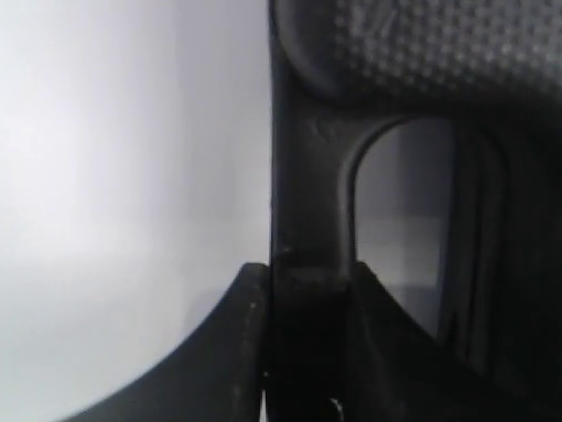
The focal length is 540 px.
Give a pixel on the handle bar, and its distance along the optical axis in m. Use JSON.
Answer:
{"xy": [309, 215], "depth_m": 0.097}

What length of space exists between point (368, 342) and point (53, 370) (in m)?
0.108

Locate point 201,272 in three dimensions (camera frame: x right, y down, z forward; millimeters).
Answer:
(-21, 16, 148)

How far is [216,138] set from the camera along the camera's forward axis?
137 mm

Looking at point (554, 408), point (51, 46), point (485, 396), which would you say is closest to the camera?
point (485, 396)

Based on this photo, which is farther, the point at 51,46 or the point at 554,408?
the point at 51,46

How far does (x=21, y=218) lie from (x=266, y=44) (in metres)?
0.078

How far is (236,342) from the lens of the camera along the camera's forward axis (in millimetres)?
84

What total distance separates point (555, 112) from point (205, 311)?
0.346ft

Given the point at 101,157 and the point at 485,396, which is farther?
the point at 101,157

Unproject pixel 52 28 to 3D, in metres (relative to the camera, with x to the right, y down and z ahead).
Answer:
(-0.055, -0.044, 0.131)

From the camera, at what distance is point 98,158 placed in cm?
14.0

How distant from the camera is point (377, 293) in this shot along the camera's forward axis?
0.331 ft

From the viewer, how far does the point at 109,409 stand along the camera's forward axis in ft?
0.209

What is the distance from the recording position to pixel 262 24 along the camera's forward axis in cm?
12.9

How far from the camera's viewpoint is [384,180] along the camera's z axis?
138 millimetres

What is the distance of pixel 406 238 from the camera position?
142mm

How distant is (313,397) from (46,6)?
0.352ft
